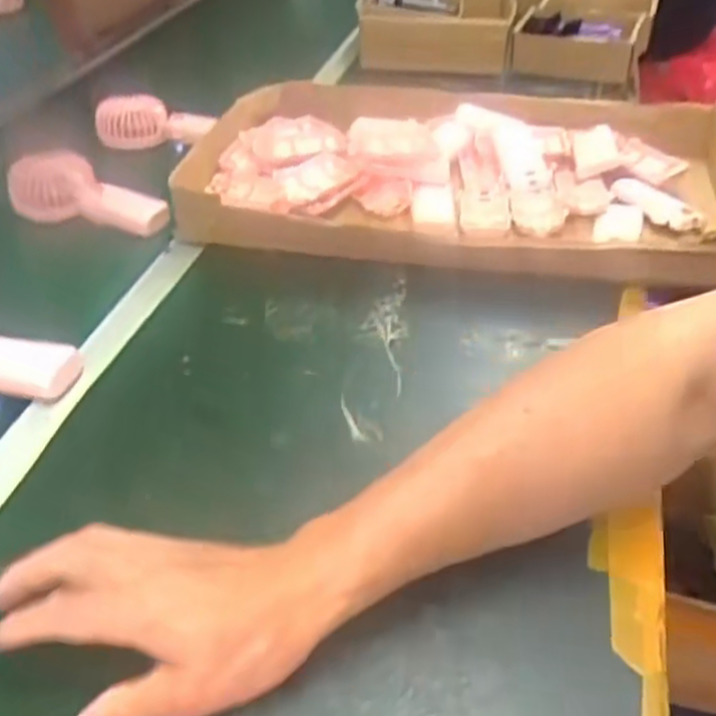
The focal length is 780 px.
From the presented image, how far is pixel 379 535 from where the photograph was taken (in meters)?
0.382

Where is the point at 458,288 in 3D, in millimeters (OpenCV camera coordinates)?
(89, -61, 690)

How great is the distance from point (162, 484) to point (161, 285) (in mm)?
243

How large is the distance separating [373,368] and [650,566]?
0.236 metres

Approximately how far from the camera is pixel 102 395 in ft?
1.816

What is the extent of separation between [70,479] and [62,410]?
96mm

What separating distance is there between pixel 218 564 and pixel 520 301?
40.3cm

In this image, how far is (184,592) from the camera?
363mm

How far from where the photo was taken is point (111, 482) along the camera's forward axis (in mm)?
498

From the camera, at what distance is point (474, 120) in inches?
33.13

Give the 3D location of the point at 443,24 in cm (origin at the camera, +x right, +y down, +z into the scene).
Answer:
(11.7, -45.7, 107.0)

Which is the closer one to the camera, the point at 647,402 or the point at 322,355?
the point at 647,402

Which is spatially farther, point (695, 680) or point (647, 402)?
point (695, 680)

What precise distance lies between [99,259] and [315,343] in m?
0.335

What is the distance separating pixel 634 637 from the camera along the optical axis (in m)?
0.407

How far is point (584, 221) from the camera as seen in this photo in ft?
2.416

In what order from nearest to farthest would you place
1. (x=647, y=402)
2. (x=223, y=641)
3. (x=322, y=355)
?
1. (x=223, y=641)
2. (x=647, y=402)
3. (x=322, y=355)

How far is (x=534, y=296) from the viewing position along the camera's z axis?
2.256 feet

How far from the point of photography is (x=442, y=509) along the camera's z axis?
384 millimetres

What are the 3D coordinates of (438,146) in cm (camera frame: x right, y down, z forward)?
(8.4, -22.0, 81.5)

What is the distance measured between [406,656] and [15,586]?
20.5 cm

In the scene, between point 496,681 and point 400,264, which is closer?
point 496,681

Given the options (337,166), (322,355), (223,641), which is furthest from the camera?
(337,166)
